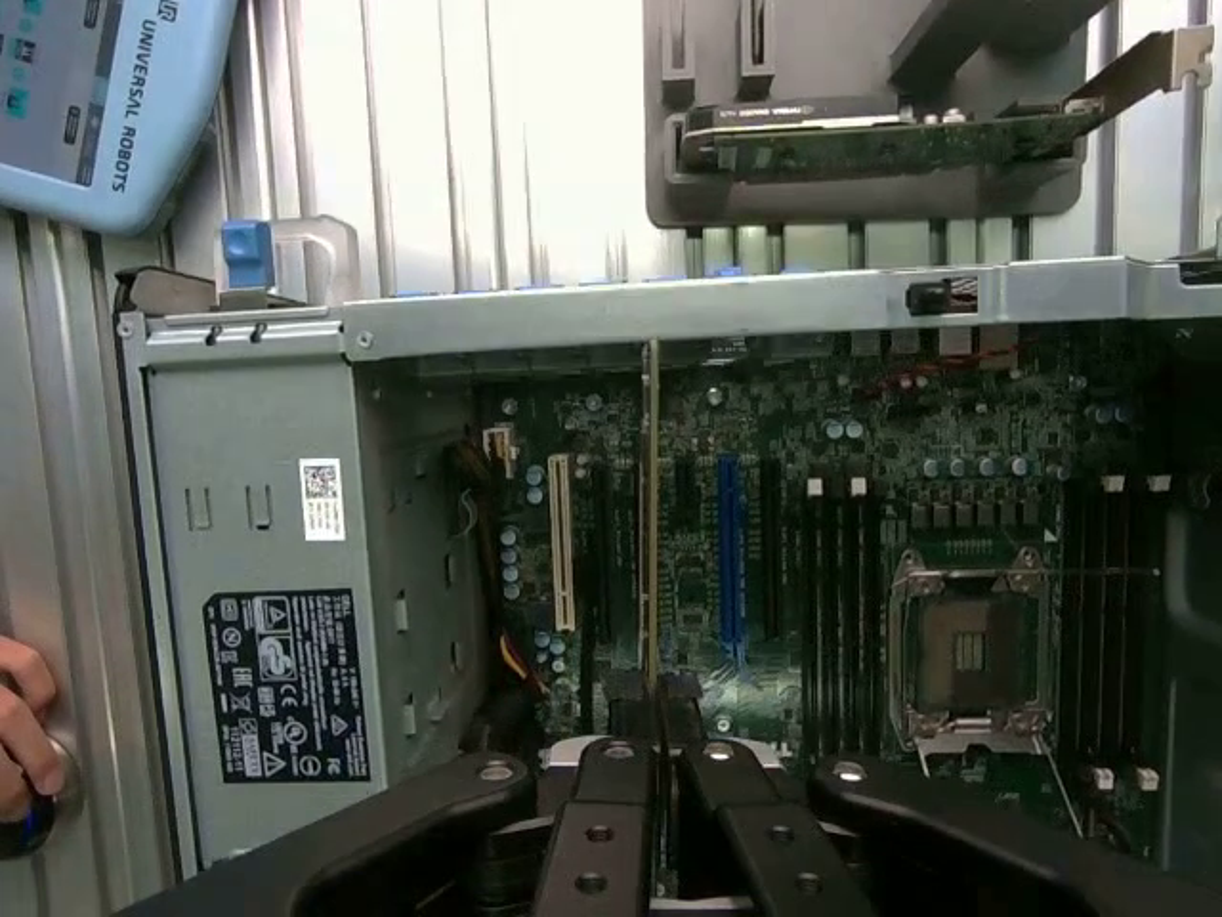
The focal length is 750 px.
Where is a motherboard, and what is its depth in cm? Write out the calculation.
Position in the image: (909, 520)
Edges: (501, 590), (1159, 590)
Apparent size = 1159 - 501 = 658 px
Physical size ≈ 31.9 cm
Depth = focal length × physical size / apparent size = 750 × 31.9 / 658 = 36.4 cm
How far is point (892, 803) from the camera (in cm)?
9.3
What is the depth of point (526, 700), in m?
0.324
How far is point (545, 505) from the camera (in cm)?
37.2
